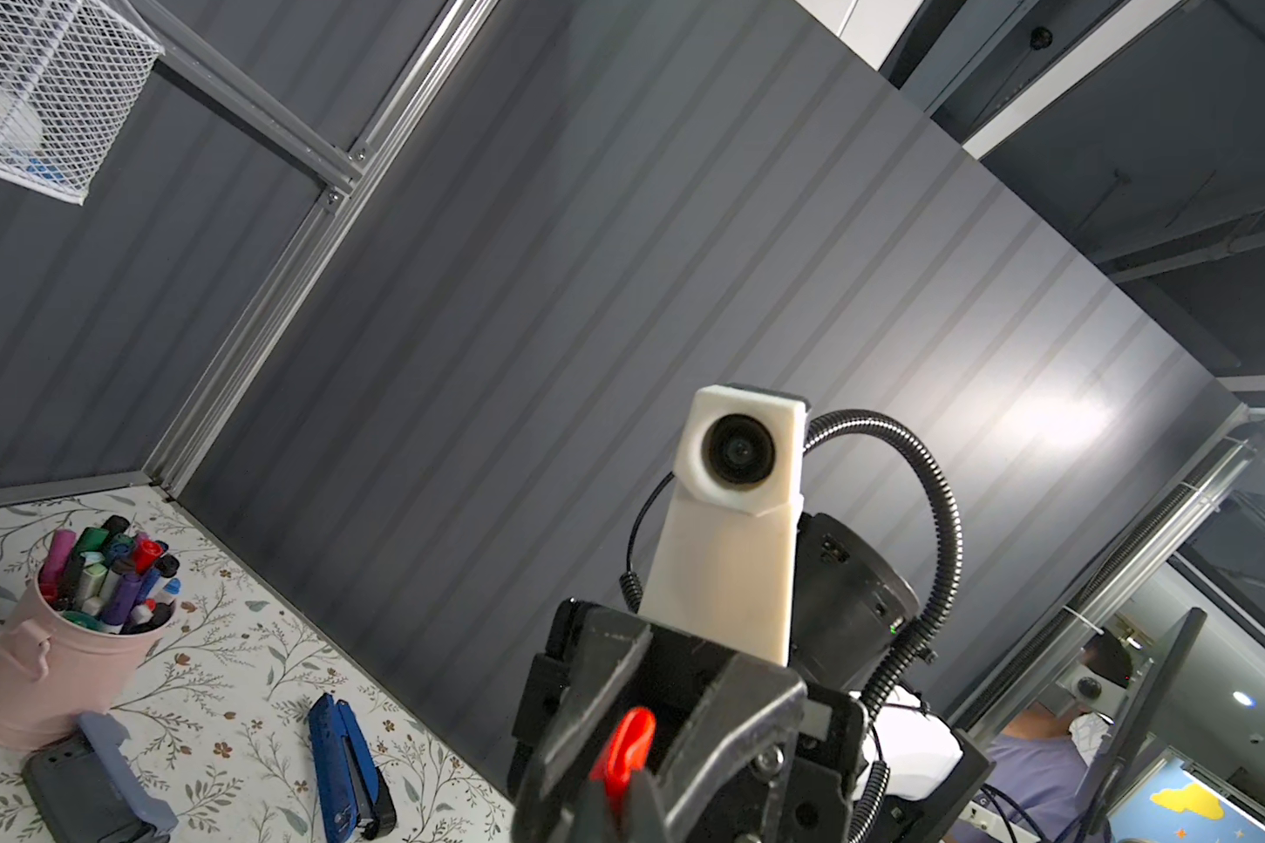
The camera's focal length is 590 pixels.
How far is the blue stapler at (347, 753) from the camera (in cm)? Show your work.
Physical size ≈ 13.5 cm
Edges: (338, 700), (362, 834)
Size in pixels = sqrt((362 - 338)^2 + (834 - 700)^2) = 136 px
Distance = focal length * physical size / size in pixels = 590 * 13.5 / 136 = 58.6 cm
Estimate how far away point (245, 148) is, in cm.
60.3
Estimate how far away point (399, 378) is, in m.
0.782
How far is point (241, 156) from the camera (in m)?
0.606
